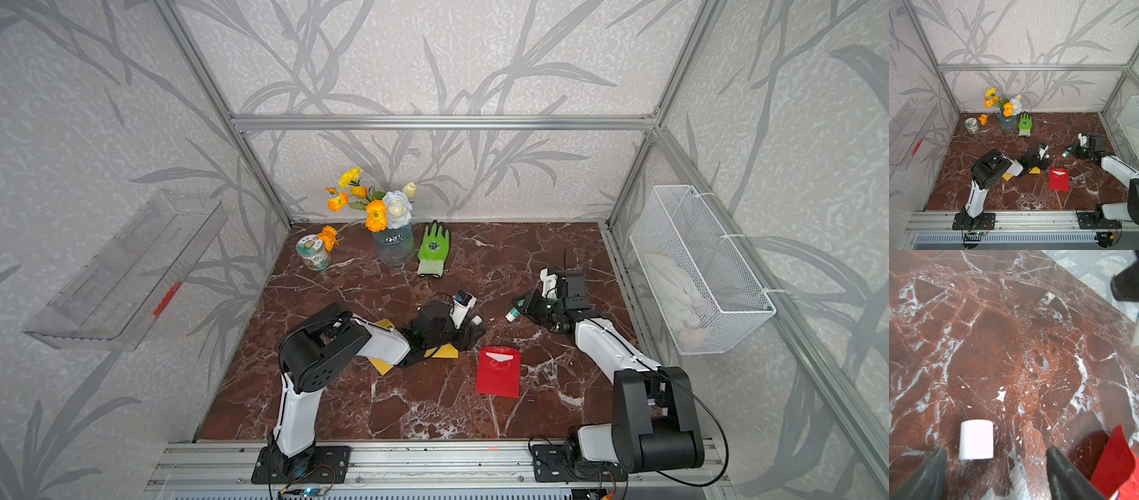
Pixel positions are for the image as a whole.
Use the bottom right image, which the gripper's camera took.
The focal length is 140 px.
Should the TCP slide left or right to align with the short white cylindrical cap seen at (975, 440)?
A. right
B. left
B
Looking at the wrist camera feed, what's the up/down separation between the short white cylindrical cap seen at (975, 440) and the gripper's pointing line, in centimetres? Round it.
1 centimetre up
